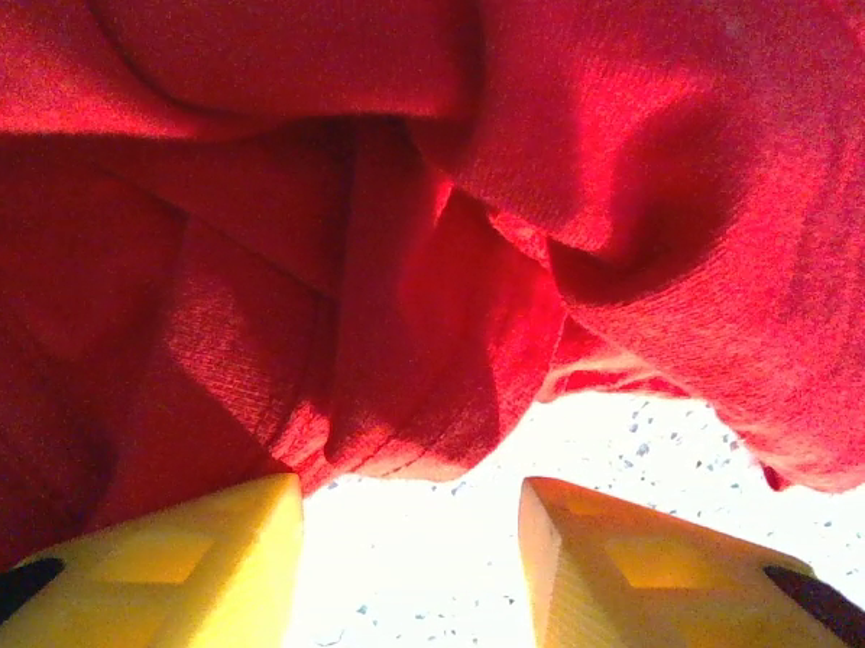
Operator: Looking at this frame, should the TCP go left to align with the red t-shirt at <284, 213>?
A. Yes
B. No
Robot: A.
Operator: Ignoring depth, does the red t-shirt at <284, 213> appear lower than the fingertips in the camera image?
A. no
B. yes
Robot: A.
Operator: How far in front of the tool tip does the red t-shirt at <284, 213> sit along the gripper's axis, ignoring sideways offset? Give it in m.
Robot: 0.009m
